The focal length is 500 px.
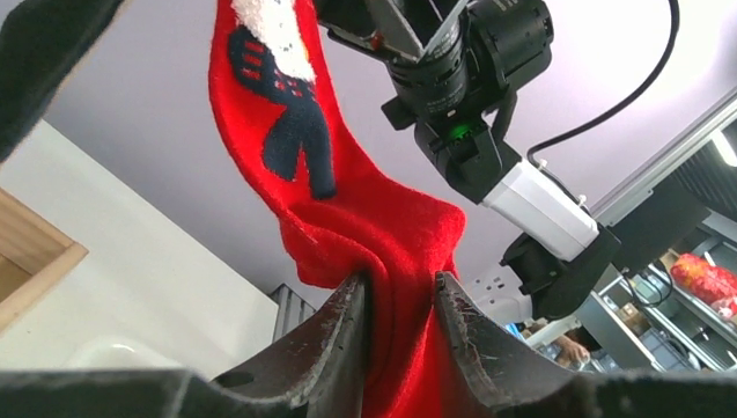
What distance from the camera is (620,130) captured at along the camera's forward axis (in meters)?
0.84

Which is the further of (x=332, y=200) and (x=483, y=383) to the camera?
(x=332, y=200)

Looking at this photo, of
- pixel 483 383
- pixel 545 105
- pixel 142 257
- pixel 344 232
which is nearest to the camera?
pixel 483 383

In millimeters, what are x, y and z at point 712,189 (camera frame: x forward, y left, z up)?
(4079, -2980, 172)

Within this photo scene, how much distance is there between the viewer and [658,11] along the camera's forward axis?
2.501 ft

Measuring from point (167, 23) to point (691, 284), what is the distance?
13.669 feet

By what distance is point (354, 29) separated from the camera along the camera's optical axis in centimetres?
28.3

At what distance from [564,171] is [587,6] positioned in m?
0.27

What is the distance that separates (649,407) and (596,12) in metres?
0.86

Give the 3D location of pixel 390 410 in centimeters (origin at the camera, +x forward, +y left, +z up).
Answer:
(12.9, -0.6, -5.3)

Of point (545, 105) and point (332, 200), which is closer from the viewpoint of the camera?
point (332, 200)

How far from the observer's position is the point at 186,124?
2.532 feet

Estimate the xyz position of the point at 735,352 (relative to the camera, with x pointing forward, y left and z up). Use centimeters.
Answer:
(334.7, -264.5, -103.5)

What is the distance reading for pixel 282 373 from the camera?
0.07 meters

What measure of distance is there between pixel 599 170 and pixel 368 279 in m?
0.85

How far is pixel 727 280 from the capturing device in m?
3.52

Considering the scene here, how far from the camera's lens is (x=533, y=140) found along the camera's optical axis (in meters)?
0.83

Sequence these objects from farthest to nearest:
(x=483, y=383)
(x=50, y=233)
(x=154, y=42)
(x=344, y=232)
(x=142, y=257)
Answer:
(x=154, y=42)
(x=142, y=257)
(x=50, y=233)
(x=344, y=232)
(x=483, y=383)

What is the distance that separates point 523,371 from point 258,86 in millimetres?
106

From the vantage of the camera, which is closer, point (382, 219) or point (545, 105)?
point (382, 219)

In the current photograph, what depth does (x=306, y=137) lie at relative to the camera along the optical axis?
147 millimetres

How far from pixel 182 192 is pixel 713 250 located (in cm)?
456.0

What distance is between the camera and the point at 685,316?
3687 millimetres
